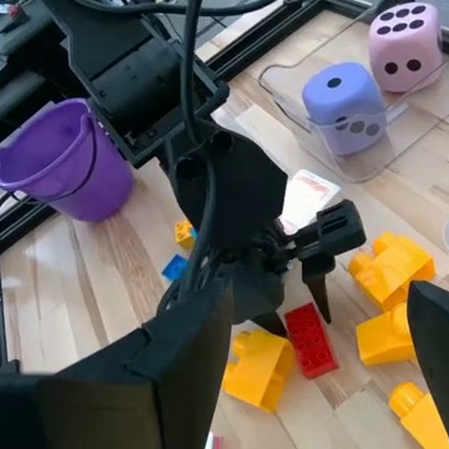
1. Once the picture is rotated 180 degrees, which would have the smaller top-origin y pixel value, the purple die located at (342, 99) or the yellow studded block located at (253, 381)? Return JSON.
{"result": "the yellow studded block"}
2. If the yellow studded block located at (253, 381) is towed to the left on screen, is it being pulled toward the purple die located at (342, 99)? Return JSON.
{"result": "no"}
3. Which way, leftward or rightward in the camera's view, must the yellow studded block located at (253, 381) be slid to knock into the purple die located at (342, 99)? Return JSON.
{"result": "rightward"}
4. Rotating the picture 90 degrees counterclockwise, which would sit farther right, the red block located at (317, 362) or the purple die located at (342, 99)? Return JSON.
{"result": "the red block"}
